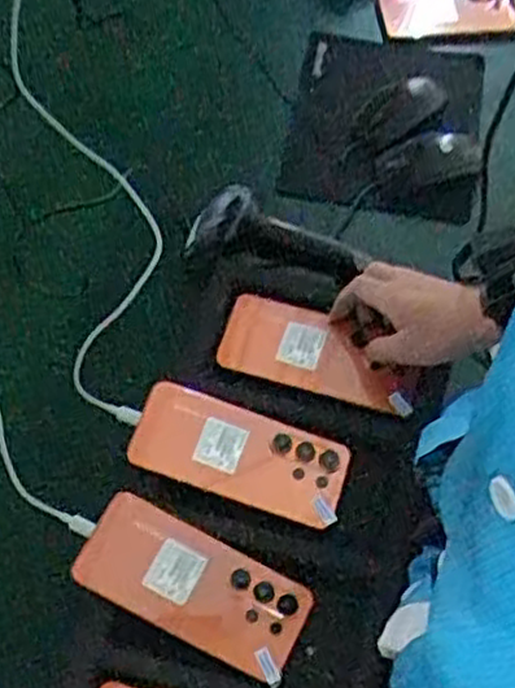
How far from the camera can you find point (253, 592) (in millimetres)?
621

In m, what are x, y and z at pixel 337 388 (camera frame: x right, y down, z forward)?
(0.068, 0.039, 0.737)

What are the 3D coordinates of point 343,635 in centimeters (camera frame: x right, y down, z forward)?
(6.3, 21.3, 61.1)

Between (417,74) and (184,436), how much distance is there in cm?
53.6

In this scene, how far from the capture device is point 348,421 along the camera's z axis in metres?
0.709

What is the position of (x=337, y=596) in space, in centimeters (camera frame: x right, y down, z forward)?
(6.0, 18.7, 62.3)

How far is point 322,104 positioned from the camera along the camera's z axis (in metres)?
0.944

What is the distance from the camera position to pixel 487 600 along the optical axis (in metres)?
0.387

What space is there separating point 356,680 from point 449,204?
1.613 feet

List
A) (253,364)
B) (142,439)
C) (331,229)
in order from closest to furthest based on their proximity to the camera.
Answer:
(142,439)
(253,364)
(331,229)

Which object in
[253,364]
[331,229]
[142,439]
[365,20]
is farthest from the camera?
[365,20]

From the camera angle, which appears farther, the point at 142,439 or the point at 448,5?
the point at 448,5

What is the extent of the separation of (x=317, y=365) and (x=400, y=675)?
0.921 ft

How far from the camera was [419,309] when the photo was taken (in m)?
0.686

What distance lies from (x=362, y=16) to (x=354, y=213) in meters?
0.289

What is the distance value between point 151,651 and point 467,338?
33.1 centimetres

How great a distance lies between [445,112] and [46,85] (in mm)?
423

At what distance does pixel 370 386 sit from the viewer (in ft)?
2.429

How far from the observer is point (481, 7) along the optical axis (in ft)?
3.475

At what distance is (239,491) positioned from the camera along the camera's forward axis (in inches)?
26.29

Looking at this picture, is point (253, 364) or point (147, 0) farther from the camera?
point (147, 0)

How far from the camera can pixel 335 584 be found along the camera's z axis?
2.055 feet

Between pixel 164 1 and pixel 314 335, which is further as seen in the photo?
pixel 164 1
